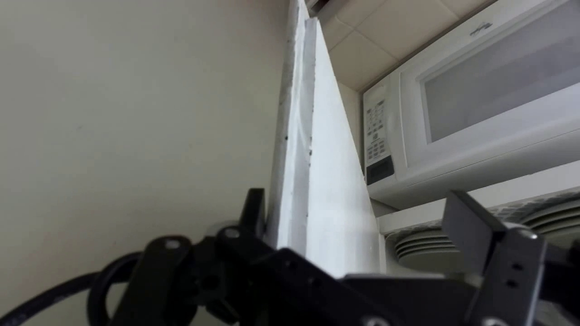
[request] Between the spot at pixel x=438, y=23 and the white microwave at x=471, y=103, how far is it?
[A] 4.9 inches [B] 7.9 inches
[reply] [B] 7.9 inches
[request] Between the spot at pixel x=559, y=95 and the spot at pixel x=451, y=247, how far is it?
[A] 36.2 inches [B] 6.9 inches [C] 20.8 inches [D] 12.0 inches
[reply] [D] 12.0 inches
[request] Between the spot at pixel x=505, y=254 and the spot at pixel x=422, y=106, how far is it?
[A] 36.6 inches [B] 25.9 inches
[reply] [B] 25.9 inches
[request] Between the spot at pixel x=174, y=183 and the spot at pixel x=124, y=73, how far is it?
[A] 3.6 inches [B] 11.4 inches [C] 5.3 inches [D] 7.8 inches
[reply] [D] 7.8 inches
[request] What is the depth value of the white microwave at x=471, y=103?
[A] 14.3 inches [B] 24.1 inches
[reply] [B] 24.1 inches
